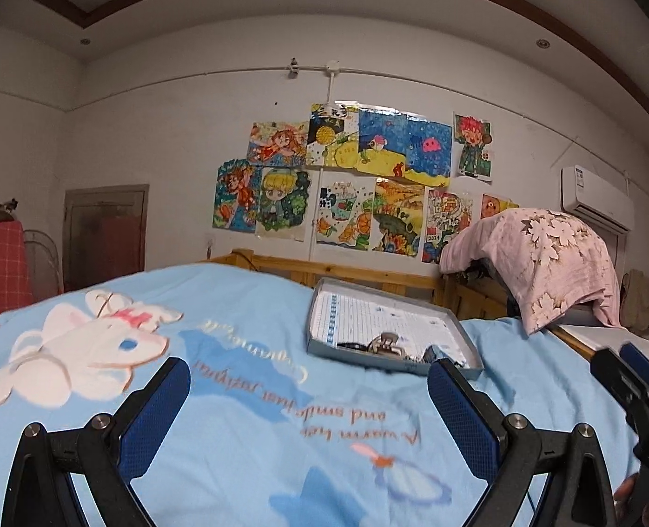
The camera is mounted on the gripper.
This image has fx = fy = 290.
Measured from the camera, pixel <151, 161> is 1390 millimetres away.
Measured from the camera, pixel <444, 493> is 174 millimetres away.
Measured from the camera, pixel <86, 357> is 224 millimetres away.
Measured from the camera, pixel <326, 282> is 671 millimetres away.
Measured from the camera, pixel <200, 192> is 1395 millimetres away.
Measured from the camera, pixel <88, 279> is 1514 millimetres away.
